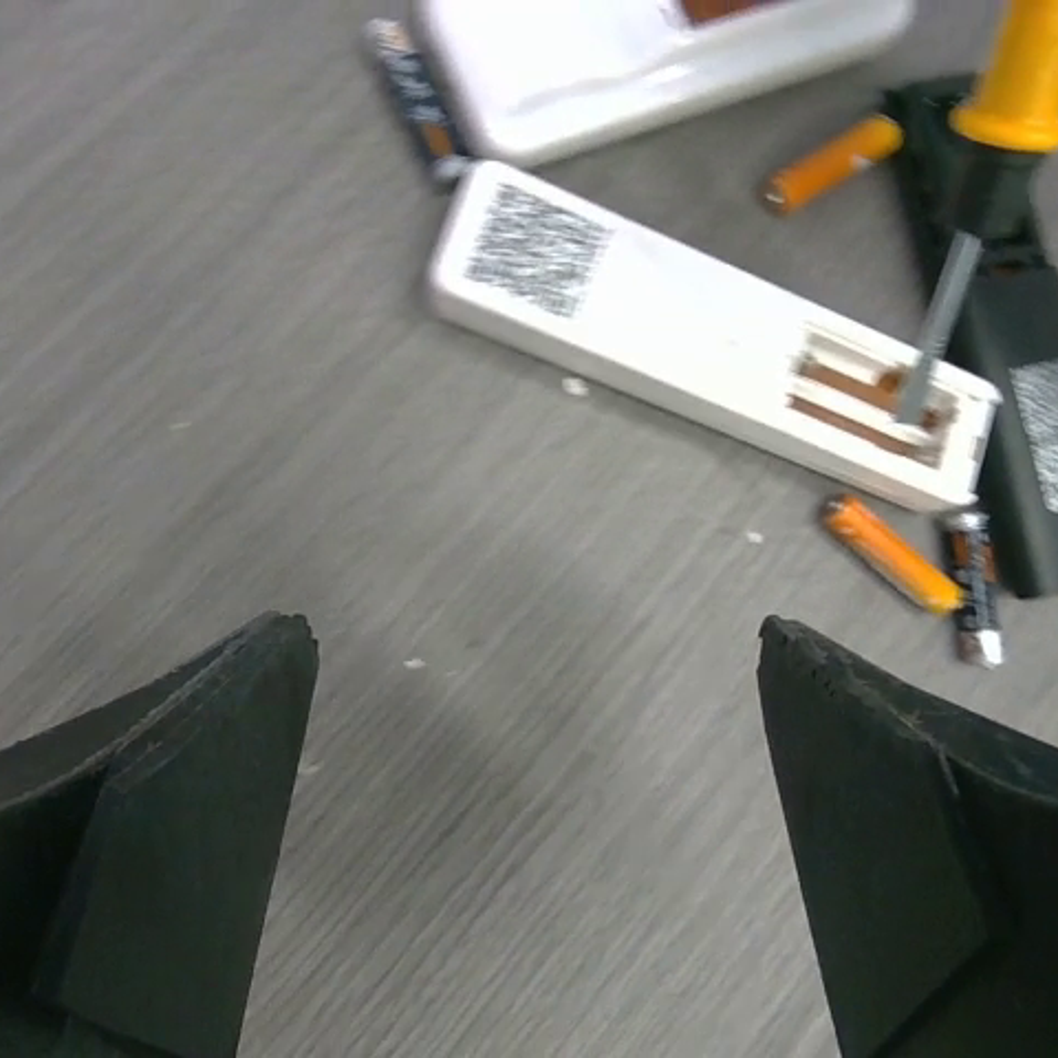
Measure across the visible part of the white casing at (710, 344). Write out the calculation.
Actual span ≈ 14.9 cm
Edge pixels: (443, 227), (978, 462)
Span in the image = √((978 - 443)² + (462 - 227)²) = 584 px
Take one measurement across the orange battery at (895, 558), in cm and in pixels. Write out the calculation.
Actual span ≈ 4.5 cm
Edge pixels: (830, 503), (954, 609)
Span in the image = √((954 - 830)² + (609 - 503)²) = 163 px
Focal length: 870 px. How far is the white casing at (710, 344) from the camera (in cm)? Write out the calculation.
Depth = focal length · actual span / span in the image = 870 · 14.9 / 584 = 22.2 cm
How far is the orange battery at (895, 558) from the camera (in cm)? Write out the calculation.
Depth = focal length · actual span / span in the image = 870 · 4.5 / 163 = 24.0 cm
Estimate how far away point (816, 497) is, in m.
0.23
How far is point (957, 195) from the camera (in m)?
0.16
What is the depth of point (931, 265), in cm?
24.6
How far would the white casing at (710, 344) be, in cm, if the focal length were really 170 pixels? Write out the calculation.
Depth = focal length · actual span / span in the image = 170 · 14.9 / 584 = 4.3 cm
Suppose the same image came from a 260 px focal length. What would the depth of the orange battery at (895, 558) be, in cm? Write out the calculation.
Depth = focal length · actual span / span in the image = 260 · 4.5 / 163 = 7.2 cm
